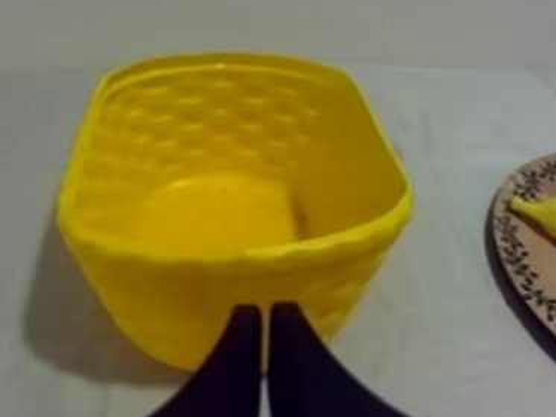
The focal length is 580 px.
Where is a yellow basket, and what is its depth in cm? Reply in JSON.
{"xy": [197, 295], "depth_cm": 27.5}
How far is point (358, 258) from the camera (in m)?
0.281
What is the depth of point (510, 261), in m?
0.412
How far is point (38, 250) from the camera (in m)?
0.431
